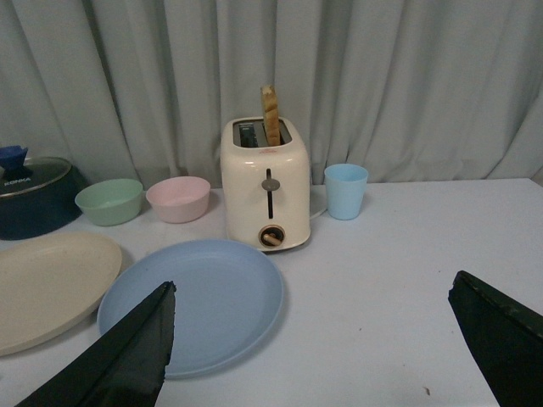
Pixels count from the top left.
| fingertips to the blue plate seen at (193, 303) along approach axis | 9.6 inches |
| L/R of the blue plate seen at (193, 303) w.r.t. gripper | left |
